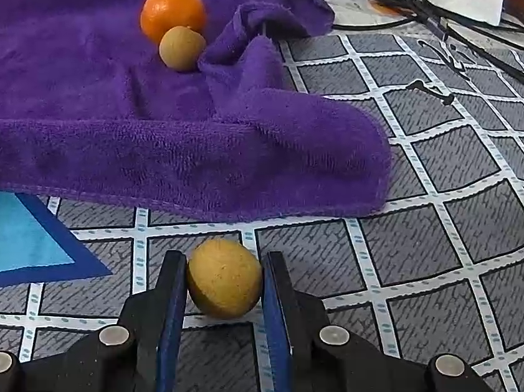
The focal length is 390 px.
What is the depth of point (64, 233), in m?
0.151
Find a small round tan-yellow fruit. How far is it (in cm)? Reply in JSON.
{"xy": [179, 49], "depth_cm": 21.0}
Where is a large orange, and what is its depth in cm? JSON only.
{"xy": [172, 7], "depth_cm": 21.9}
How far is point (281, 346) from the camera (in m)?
0.078
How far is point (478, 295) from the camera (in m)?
0.117
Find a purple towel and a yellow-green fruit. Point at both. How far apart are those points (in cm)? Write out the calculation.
Purple towel: at (65, 102), depth ~ 20.7 cm
Yellow-green fruit: at (224, 274), depth ~ 10.7 cm
Gap across the image ~ 11.3 cm
Depth gap = 20.7 - 10.7 = 10.0 cm
Total distance = sqrt(gap across the image**2 + depth gap**2) = sqrt(11.3**2 + 10.0**2) = 15.1 cm
